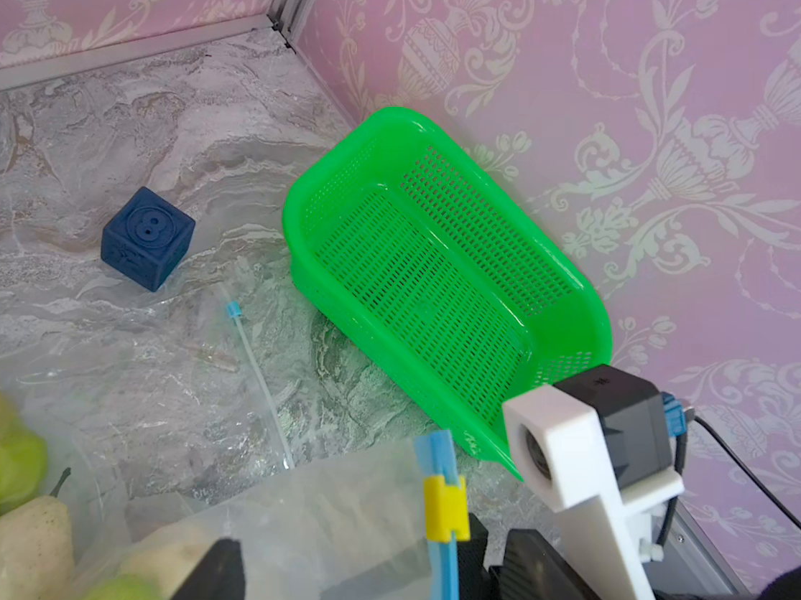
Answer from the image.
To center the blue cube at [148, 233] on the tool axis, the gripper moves 19 centimetres to the left and 6 centimetres down.
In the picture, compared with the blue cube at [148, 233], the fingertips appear lower.
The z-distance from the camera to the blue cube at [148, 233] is 41 centimetres.
